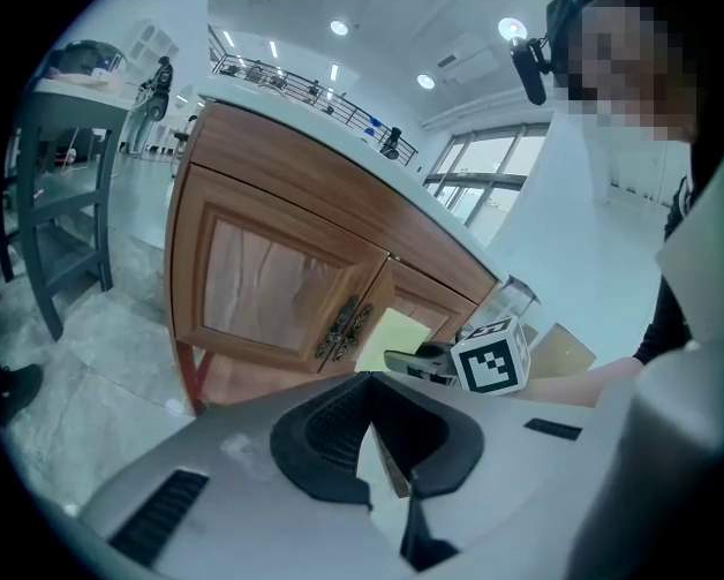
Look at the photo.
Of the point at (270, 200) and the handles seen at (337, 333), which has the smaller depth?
The point at (270, 200)

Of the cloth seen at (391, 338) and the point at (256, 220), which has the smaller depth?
The point at (256, 220)

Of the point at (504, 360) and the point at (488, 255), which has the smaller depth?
The point at (504, 360)

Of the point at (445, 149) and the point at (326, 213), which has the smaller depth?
The point at (326, 213)

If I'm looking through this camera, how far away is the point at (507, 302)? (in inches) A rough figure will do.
66 inches

